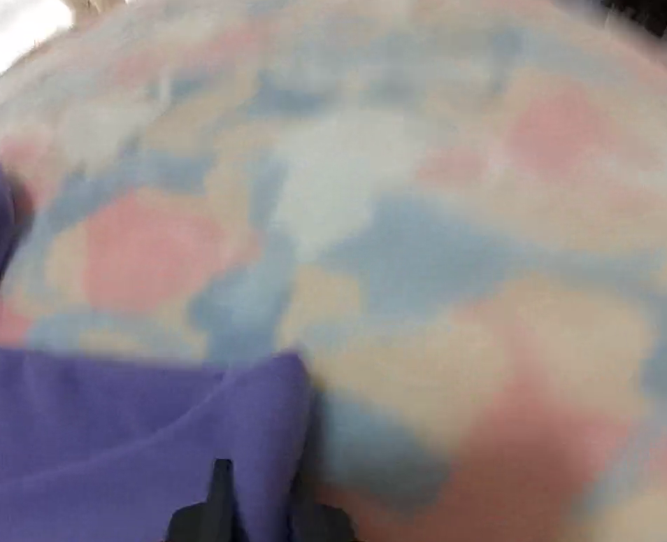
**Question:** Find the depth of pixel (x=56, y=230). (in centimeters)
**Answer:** 22.4

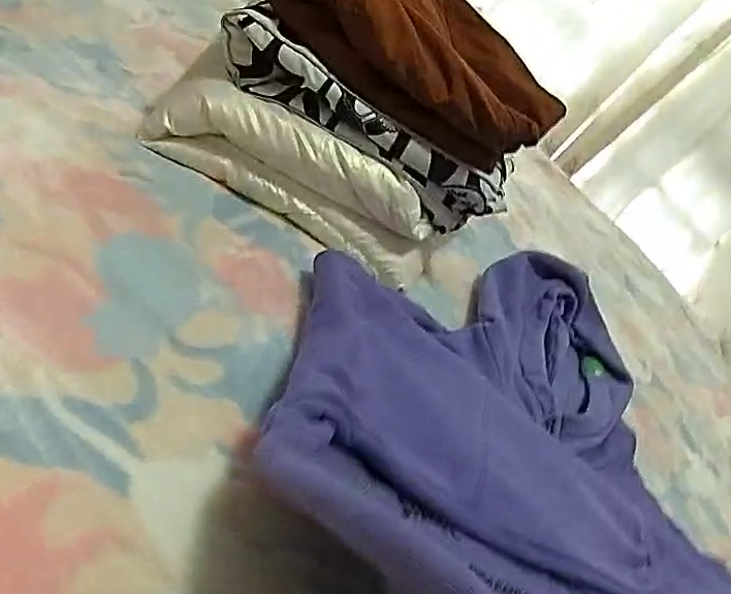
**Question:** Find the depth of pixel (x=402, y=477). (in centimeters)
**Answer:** 33.2

